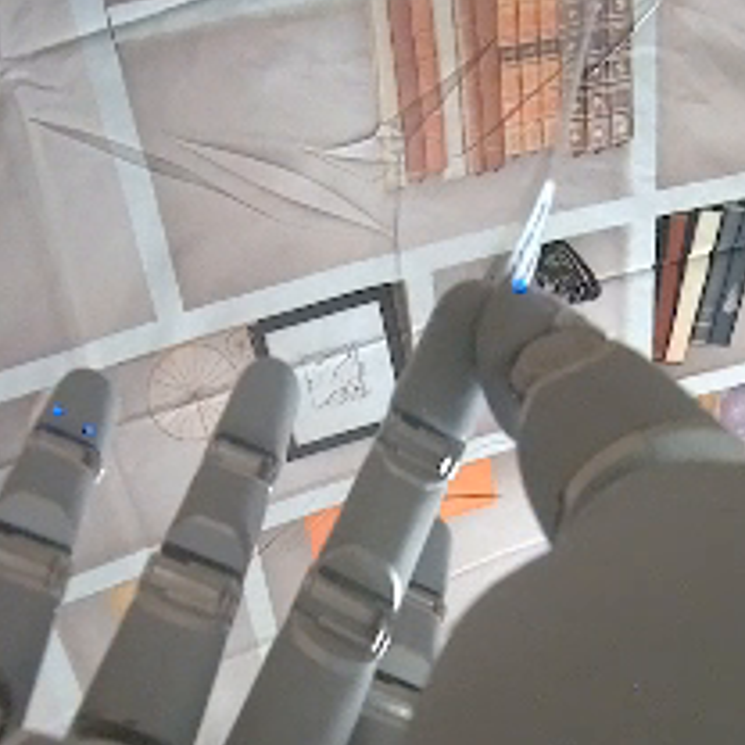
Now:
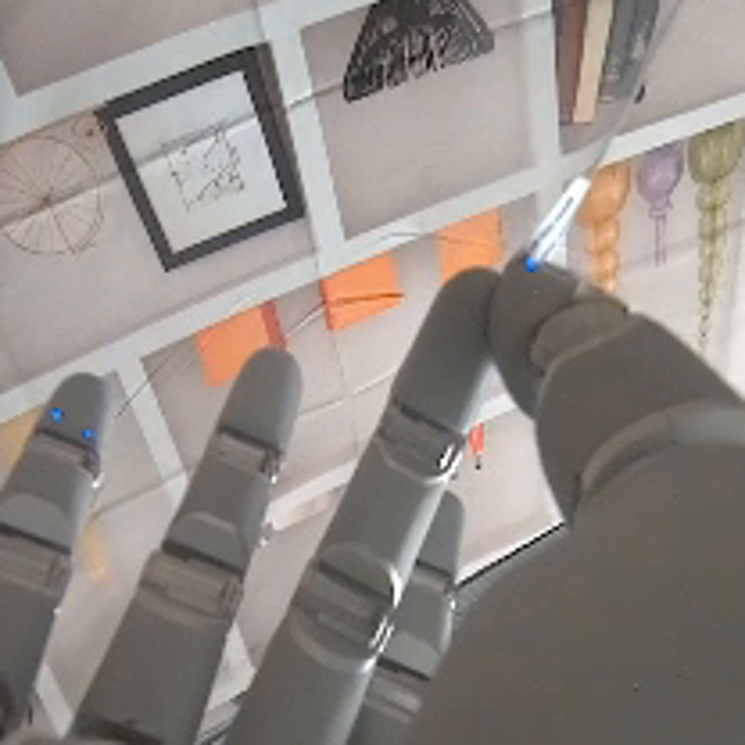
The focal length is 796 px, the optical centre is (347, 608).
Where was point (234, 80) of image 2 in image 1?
[370, 309]
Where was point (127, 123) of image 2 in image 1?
[274, 337]
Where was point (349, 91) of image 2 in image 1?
hidden
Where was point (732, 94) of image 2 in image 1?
out of view
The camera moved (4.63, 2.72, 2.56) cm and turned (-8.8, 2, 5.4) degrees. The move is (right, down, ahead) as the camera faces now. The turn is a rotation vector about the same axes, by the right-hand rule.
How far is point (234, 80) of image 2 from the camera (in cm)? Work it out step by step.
Match in image 1: (370, 309)
Lens distortion: small, but non-square pixels can throw off triangulation
Estimated depth ≈ 50.3 cm
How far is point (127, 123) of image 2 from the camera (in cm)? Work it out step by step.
Match in image 1: (274, 337)
Lens distortion: small, but non-square pixels can throw off triangulation
Estimated depth ≈ 49.2 cm
